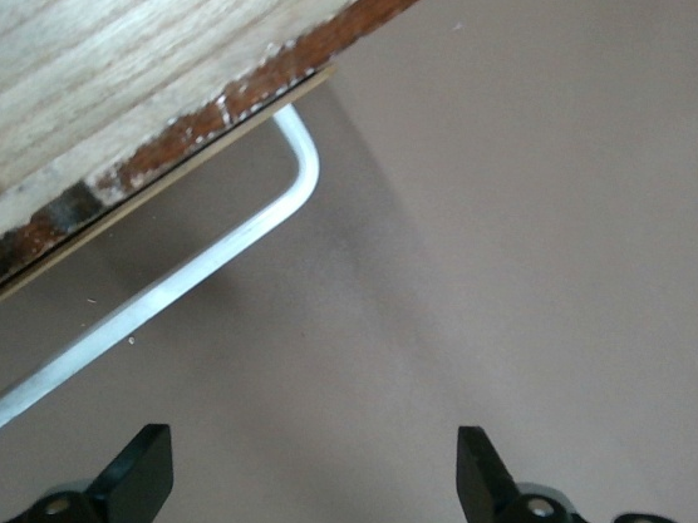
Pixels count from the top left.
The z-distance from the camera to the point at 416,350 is 34.4 centimetres.
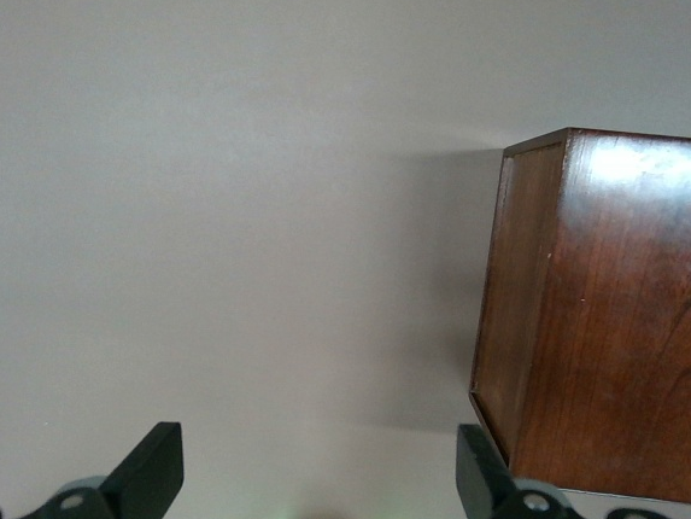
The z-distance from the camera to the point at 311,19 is 60.9 centimetres.
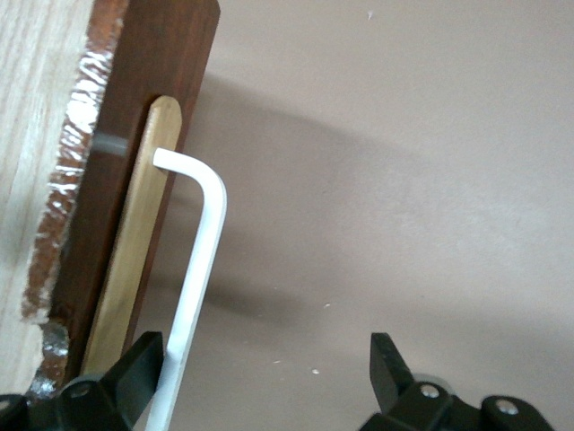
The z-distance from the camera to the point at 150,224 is 14.7 centimetres.
